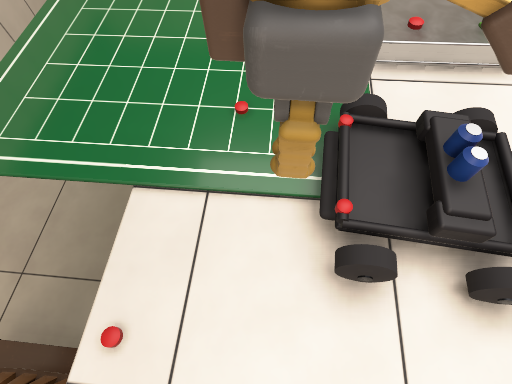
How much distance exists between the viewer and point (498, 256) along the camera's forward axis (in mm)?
388

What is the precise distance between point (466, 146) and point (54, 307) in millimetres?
1292

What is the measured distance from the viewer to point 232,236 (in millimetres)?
413

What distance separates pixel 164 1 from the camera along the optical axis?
0.682 m

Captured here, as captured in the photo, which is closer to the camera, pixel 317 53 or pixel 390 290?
pixel 317 53

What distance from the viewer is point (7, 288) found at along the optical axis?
1133mm

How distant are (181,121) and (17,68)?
0.360 metres

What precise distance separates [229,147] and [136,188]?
15.1 cm

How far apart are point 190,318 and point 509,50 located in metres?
0.364

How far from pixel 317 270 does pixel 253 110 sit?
0.277 meters

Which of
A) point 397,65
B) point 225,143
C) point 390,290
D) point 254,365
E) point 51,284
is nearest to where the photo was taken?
point 254,365

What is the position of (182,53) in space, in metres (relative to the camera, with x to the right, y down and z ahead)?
(-0.141, -0.265, 0.592)

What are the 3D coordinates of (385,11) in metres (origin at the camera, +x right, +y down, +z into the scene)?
(0.266, -0.371, 0.635)

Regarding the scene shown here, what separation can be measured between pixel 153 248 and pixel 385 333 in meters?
0.300

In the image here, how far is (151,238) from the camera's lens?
1.364 feet

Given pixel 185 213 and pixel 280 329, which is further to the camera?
pixel 185 213

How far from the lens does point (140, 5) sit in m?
0.677

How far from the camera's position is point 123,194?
1.312 m

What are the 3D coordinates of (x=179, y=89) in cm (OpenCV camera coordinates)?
(-13.4, -18.0, 54.4)

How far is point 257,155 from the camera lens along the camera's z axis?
0.468 metres

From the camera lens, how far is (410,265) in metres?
0.386

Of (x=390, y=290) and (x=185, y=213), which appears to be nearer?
(x=390, y=290)

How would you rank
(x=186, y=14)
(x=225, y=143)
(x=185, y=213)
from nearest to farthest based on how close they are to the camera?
(x=185, y=213) → (x=225, y=143) → (x=186, y=14)
